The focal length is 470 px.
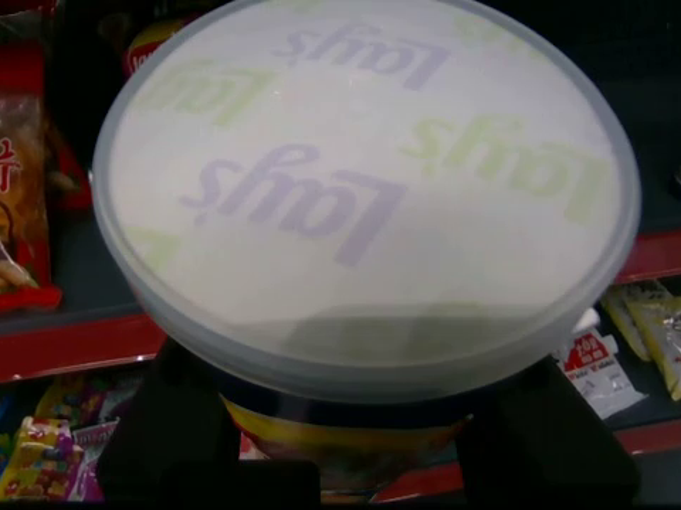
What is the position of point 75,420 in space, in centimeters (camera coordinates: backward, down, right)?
(-70.1, 26.5, -42.4)

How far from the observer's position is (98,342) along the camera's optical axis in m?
0.340

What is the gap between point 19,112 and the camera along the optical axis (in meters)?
0.404

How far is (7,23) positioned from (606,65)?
2.327 ft

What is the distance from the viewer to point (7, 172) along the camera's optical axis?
1.239 ft

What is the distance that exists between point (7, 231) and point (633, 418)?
84.7 centimetres

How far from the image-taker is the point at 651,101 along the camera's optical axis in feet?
1.906

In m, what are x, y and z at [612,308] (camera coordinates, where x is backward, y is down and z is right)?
(-0.850, 0.094, 0.477)

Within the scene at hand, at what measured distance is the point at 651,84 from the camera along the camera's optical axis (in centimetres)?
60.5

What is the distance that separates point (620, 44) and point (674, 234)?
36.6cm

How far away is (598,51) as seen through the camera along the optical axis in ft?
2.051

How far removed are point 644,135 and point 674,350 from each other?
1.426 feet

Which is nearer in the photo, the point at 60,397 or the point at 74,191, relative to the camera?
the point at 74,191

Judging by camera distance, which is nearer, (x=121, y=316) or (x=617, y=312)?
(x=121, y=316)

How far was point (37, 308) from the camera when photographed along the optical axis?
352mm

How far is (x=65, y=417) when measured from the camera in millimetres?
707

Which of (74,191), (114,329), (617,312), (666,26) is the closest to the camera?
(114,329)

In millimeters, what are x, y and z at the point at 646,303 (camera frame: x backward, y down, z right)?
(-846, 86, 531)

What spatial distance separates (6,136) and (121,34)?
0.157 meters

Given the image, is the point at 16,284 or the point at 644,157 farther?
the point at 644,157

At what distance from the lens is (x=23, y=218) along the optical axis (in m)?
0.373

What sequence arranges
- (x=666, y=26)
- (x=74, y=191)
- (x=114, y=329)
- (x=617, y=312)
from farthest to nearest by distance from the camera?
1. (x=617, y=312)
2. (x=666, y=26)
3. (x=74, y=191)
4. (x=114, y=329)

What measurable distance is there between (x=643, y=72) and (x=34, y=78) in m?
0.718
